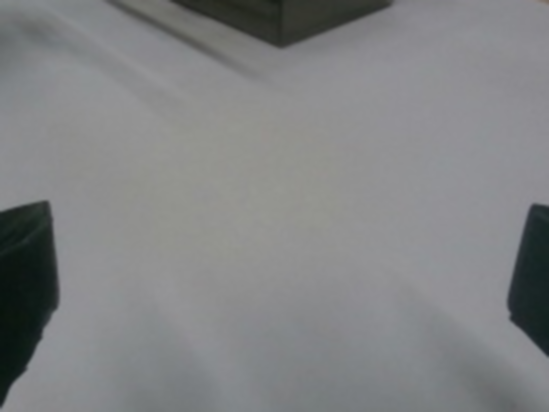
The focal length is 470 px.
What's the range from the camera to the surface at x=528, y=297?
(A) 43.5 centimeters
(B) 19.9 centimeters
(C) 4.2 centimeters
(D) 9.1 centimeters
D
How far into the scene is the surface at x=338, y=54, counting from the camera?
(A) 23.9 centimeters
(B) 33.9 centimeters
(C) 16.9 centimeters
B
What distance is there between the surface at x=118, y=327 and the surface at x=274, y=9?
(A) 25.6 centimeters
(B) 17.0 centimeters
A
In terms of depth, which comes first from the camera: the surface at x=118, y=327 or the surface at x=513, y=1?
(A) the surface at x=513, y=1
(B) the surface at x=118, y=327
B
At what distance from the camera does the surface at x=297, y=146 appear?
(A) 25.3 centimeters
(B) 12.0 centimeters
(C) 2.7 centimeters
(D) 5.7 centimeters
A
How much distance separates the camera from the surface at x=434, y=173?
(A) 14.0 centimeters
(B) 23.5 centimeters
B
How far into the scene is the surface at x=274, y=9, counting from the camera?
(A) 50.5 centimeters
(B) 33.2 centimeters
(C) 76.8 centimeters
B
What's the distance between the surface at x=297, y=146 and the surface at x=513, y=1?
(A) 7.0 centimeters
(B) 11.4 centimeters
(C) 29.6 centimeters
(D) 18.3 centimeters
C
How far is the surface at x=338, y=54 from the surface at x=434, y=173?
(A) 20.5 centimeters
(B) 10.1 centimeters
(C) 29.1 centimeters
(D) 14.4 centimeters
D
